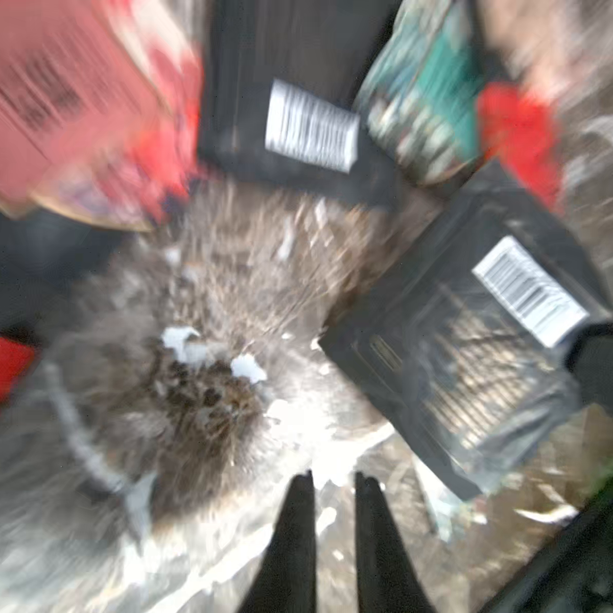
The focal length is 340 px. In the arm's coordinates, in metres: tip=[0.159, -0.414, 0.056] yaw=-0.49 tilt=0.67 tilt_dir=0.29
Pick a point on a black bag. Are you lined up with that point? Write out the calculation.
Black bag: at (293, 52)
Going straight down, the gripper lands at: (292, 438)
Gap right in the image ~ -0.002 m
Gap up in the image ~ 0.131 m
Image right, in the arm's axes = (cos(yaw), sin(yaw)) = (cos(-0.49), sin(-0.49)) = (0.882, -0.471)
Image up, in the arm's axes = (-sin(yaw), cos(yaw)) = (0.471, 0.882)
Move = gap right * image right + gap up * image up = -0.002 * (0.882, -0.471) + 0.131 * (0.471, 0.882) = (0.060, 0.116) m
Target = tip + move = (0.159, -0.414) + (0.060, 0.116) = (0.219, -0.298) m
Distance to move = sqrt(0.060**2 + 0.116**2) = 0.131 m
Lined up (within 0.02 m)? 0.131 >= 0.02, so no
